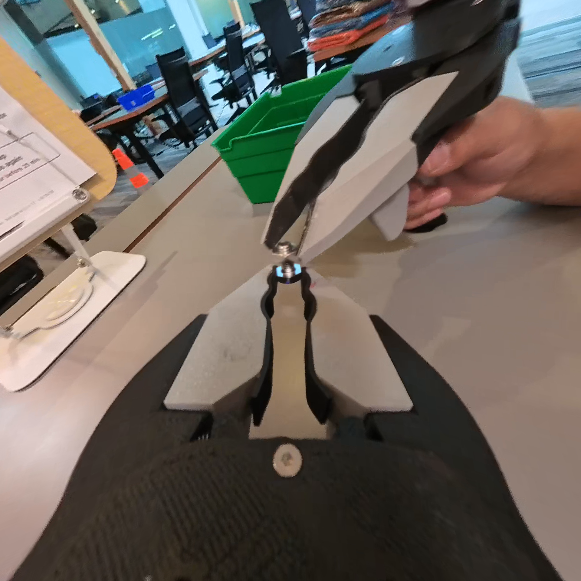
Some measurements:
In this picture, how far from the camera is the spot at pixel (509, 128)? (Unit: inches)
~5.5 in.
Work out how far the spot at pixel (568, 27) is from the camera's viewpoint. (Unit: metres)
~2.366 m.
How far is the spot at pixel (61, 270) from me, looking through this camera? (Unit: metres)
~0.469 m.
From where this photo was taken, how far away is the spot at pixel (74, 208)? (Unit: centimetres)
~28.0 cm.
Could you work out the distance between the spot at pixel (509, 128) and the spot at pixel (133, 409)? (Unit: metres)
~0.222 m.
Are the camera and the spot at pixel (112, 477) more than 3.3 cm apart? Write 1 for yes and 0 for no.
1
